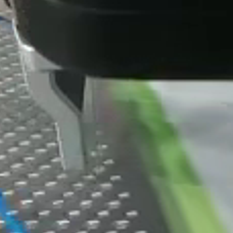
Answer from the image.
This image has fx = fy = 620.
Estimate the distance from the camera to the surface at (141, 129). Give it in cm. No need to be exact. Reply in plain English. Depth: 52 cm.
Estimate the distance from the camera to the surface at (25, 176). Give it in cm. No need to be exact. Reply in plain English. Depth: 43 cm.
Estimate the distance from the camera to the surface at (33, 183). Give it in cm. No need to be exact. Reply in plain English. Depth: 42 cm.
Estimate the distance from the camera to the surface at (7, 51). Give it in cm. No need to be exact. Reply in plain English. Depth: 59 cm.
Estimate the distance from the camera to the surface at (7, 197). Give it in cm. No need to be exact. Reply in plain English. Depth: 40 cm.
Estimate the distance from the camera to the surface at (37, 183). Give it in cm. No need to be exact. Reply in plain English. Depth: 42 cm.
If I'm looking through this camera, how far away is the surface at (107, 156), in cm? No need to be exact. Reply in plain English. Estimated at 47 cm.
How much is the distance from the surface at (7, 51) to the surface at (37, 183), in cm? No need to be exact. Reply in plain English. They're about 20 cm apart.
